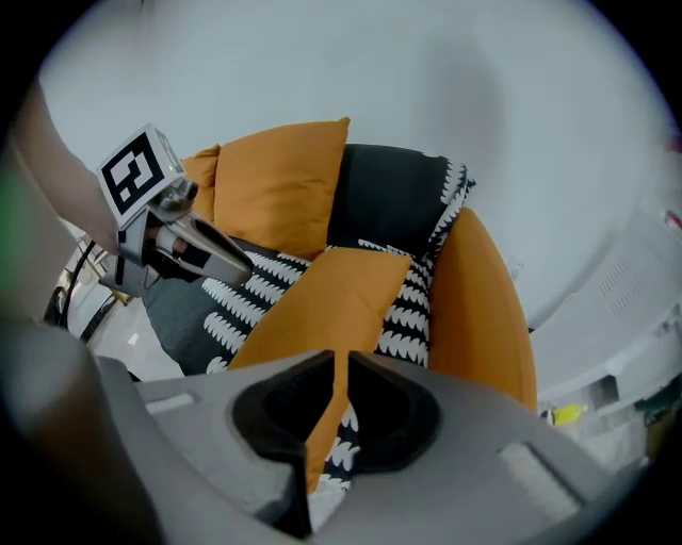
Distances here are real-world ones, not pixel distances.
straight-line distance the spot at pixel x=244, y=246 to the spot at pixel x=391, y=146 ... 544 mm
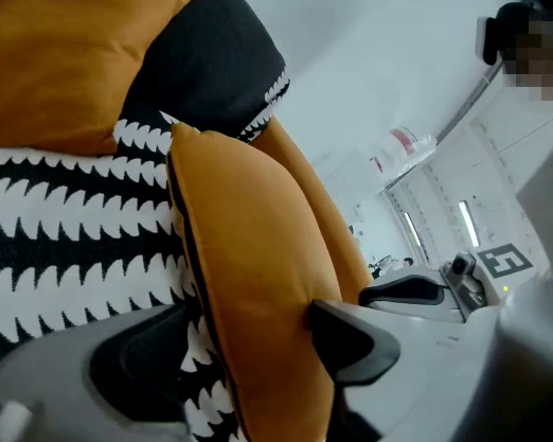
straight-line distance the spot at pixel x=163, y=225 to the spot at pixel x=239, y=270 ... 106 mm
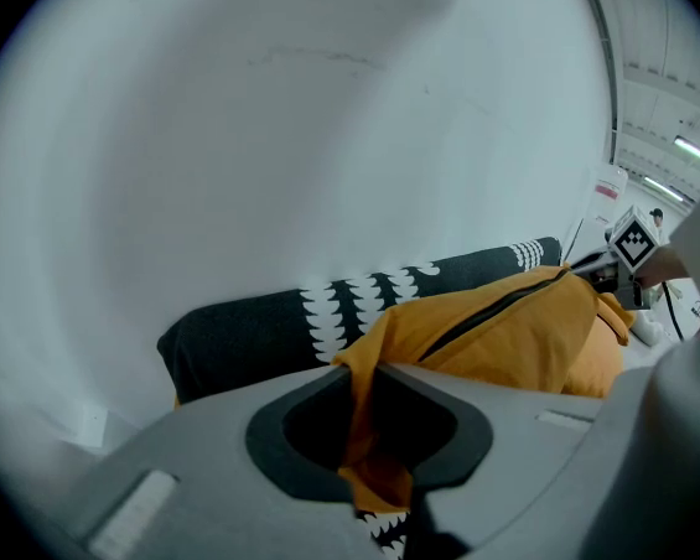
straight-line distance the spot at pixel x=445, y=175 to the spot at pixel x=323, y=210 ... 209 mm
